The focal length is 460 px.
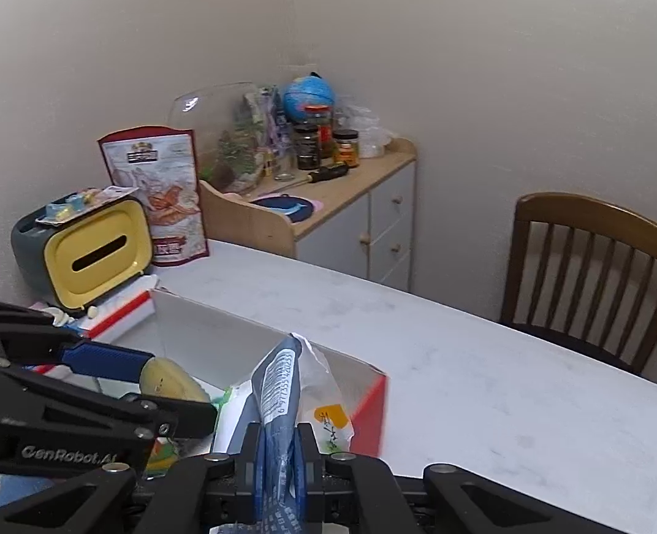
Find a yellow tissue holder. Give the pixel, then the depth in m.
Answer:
[92, 254], 0.601 m

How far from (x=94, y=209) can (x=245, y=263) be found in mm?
254

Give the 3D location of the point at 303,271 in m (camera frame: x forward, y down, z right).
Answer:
(0.701, 0.007, -0.039)

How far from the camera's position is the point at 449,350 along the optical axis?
53.5 cm

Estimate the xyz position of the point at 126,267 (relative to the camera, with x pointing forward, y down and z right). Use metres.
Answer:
(0.659, -0.005, -0.309)

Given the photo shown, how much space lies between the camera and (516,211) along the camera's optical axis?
982mm

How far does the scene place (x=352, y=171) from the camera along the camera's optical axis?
1.047 meters

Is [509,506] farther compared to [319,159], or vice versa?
[319,159]

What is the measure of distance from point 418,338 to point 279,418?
0.457 metres

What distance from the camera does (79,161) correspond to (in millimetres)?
706

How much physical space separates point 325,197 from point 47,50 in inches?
23.18

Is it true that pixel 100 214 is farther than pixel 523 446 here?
Yes

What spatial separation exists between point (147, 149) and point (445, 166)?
774 millimetres

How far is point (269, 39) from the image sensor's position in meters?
1.063

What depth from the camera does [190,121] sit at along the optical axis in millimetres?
814

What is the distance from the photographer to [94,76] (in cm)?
68.8

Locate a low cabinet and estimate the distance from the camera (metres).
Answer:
[344, 205], 0.884 metres

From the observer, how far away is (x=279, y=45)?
3.613 feet

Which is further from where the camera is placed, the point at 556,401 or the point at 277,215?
the point at 277,215
